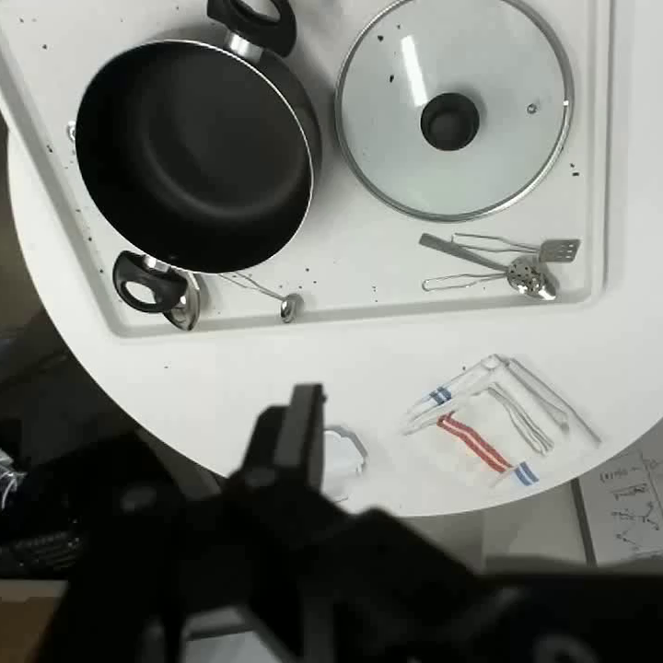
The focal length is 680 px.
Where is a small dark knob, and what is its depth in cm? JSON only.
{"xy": [448, 113], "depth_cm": 66.2}
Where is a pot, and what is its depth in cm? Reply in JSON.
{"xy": [195, 125], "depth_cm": 76.1}
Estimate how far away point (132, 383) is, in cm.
100.2
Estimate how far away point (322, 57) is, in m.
0.70
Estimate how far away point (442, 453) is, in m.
1.01
